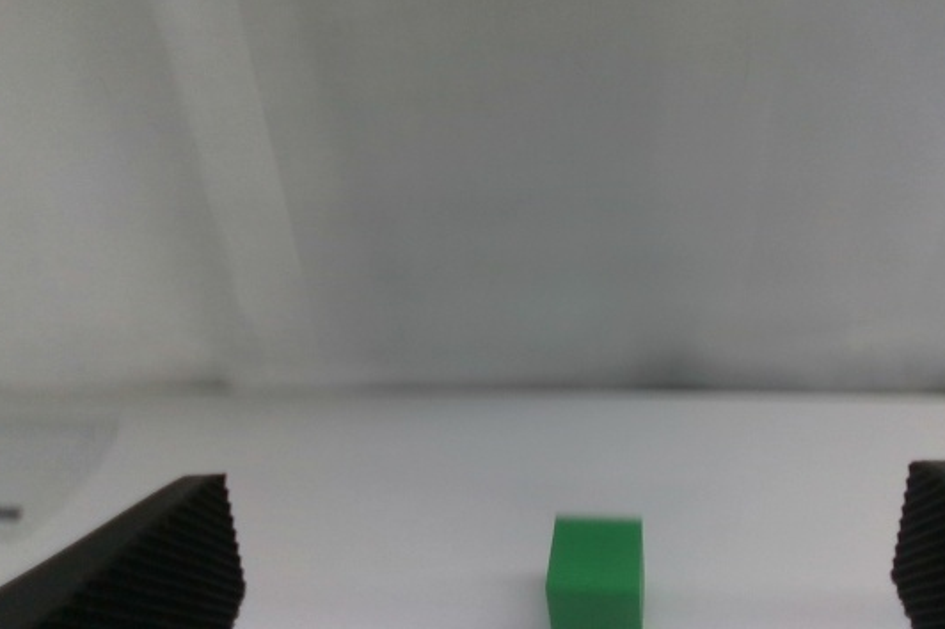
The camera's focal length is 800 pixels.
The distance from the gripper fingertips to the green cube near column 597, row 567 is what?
Around 32.8 cm, I'd say.

